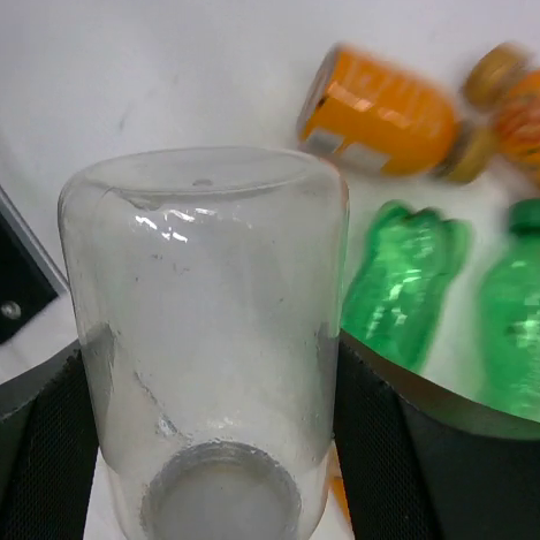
**Question:** The green bottle @ x=415, y=249: which way does the orange bottle @ x=538, y=120 have to move to get there, right or left?
**Answer:** left

**Question:** The cap @ x=534, y=214 stays where it is. Does the green bottle @ x=415, y=249 need to be moved left or right to reach it?
**Answer:** right

**Question:** Compared to the green bottle @ x=415, y=249, is the orange bottle @ x=538, y=120 down or up on screen?
**Answer:** up

**Question:** Should the orange bottle @ x=538, y=120 go down or up in the frame in order to reach the cap @ x=534, y=214?
**Answer:** down

